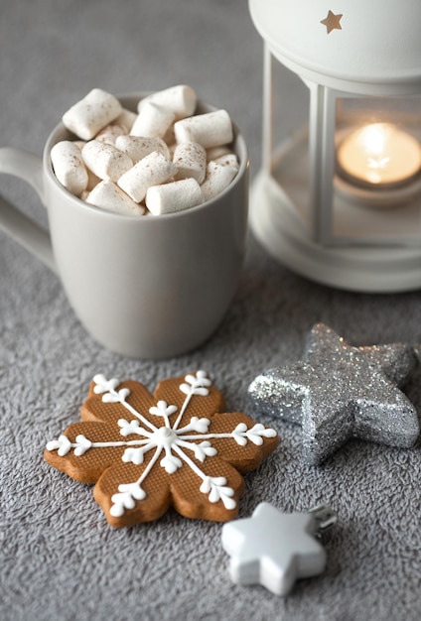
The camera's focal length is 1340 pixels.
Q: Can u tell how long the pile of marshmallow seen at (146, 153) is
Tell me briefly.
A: It measures roughly 7.7 cm.
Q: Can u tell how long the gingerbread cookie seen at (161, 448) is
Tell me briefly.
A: It measures roughly 9.1 cm.
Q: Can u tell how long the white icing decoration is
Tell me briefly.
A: It measures roughly 9.2 cm.
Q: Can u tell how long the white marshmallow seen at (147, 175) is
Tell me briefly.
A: It measures roughly 2.2 cm.
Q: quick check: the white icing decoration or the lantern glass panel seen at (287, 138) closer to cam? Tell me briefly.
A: It looks like the white icing decoration is nearer.
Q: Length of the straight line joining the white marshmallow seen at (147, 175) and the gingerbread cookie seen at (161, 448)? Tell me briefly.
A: The distance is about 11.3 cm.
